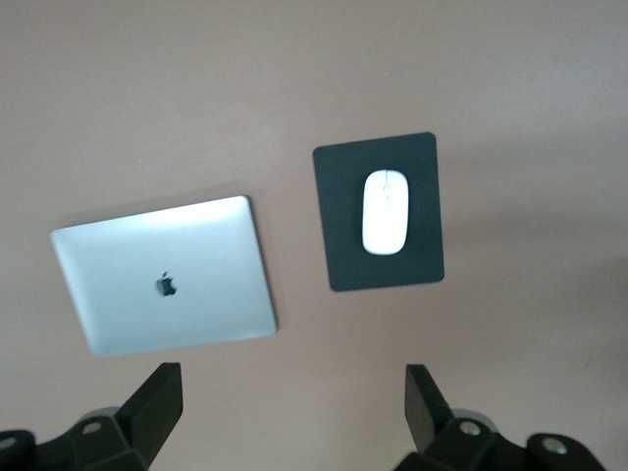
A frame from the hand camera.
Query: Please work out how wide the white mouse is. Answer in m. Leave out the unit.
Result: 0.059
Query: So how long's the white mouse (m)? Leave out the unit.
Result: 0.113
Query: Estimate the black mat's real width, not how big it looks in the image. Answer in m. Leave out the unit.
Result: 0.164
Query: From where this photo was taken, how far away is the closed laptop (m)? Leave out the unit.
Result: 0.567
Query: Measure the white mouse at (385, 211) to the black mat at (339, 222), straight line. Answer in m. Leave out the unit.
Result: 0.069
